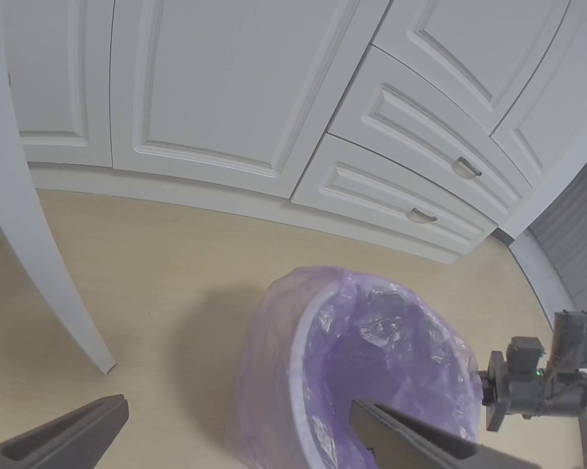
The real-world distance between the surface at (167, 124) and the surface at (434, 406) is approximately 58cm.
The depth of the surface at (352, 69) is 41cm.
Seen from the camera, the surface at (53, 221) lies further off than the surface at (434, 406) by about 15cm.
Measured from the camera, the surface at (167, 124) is 41cm away.
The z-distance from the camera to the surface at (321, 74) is 41cm.
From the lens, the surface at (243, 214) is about 62cm away.
